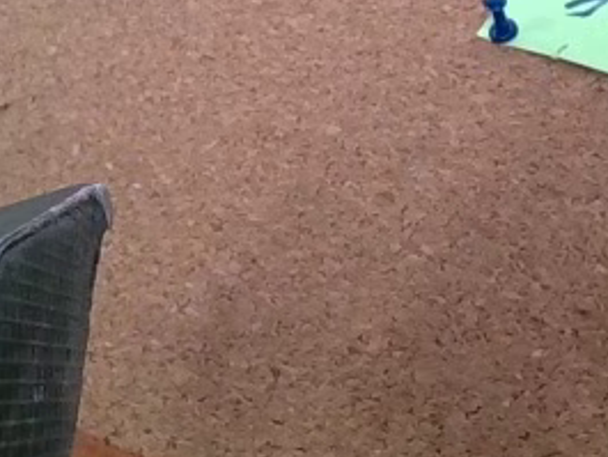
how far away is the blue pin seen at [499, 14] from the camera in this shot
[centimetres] 23.1
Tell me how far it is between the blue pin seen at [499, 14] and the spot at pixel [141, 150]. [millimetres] 101
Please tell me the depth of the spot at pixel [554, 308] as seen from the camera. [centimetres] 18.8
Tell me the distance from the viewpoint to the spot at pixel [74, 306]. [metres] 0.092
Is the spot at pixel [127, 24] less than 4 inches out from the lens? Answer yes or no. no
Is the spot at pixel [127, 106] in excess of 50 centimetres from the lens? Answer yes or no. no
